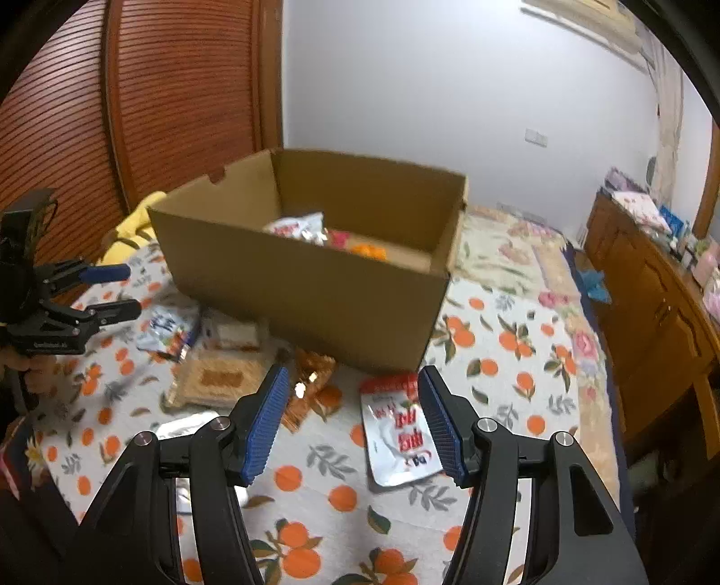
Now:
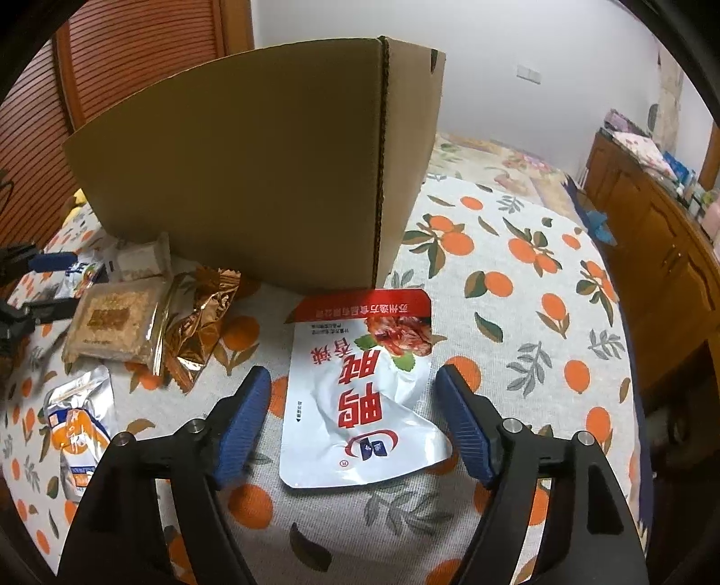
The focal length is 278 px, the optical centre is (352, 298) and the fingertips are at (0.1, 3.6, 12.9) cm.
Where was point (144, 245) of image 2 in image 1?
[244, 323]
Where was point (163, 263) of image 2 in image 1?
[260, 339]
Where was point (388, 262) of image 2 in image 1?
[423, 353]
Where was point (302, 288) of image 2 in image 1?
[366, 367]
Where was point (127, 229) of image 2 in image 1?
[214, 299]
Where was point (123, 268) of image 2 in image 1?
[222, 337]
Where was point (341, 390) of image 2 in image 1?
[398, 432]
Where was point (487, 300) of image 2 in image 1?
[480, 378]
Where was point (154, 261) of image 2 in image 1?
[253, 337]
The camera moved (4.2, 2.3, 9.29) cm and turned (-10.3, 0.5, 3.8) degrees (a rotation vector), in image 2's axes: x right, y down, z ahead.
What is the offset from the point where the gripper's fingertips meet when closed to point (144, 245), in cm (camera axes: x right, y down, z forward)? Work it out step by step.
In image 1: (244, 323)
Lens distortion: too large to triangulate
Depth ≈ 14.8 cm
Right of the camera ≈ -14.2 cm
Down from the camera ≈ -3.6 cm
From the fingertips = (right, down, depth) - fingertips = (-14.2, -3.6, 14.8) - (0.1, 3.6, 12.9) = (-14.3, -7.2, 1.9) cm
Is that point where the fingertips would close? no
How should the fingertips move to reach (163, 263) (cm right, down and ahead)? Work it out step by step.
In image 1: (260, 339)
Lens distortion: too large to triangulate
Depth ≈ 15.2 cm
Right of the camera ≈ -12.5 cm
Down from the camera ≈ -2.3 cm
From the fingertips = (right, down, depth) - fingertips = (-12.5, -2.3, 15.2) - (0.1, 3.6, 12.9) = (-12.6, -5.9, 2.3) cm
Is that point where the fingertips would close? no
